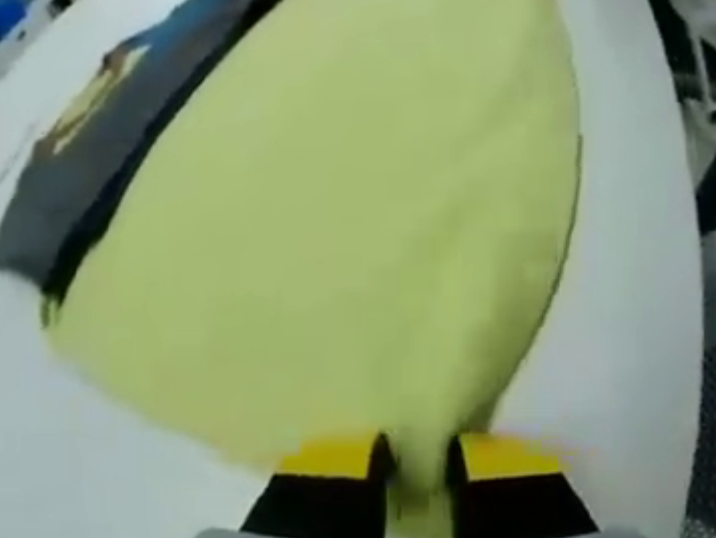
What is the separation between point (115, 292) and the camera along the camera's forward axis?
7.46 inches

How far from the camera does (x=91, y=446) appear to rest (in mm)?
154

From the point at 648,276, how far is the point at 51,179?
1.250 ft

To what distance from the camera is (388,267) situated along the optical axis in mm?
159

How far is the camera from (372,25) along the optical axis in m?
0.245

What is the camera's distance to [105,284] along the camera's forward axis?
19.4cm

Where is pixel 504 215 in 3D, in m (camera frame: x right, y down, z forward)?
(0.055, -0.020, 0.153)

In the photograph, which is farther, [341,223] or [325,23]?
[325,23]

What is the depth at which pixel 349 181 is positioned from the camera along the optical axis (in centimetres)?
18.1

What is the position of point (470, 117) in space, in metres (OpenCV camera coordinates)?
(0.050, -0.070, 0.182)

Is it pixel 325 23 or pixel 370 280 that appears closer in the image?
pixel 370 280

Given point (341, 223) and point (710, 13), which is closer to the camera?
point (341, 223)

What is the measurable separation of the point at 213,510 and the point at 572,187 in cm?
18.4

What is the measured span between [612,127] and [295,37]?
8.34 inches

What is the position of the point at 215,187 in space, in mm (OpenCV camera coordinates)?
(-72, -40, 203)

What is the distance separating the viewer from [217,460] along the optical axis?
0.452ft

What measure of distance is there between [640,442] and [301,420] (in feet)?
0.367

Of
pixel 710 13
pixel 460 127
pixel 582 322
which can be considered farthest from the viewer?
pixel 710 13

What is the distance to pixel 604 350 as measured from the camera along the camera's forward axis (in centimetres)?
12.1

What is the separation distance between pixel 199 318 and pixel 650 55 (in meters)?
0.272

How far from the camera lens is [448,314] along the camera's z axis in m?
0.145

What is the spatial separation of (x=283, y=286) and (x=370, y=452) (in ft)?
0.262

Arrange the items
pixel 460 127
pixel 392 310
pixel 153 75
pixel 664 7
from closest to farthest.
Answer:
pixel 392 310 → pixel 460 127 → pixel 153 75 → pixel 664 7
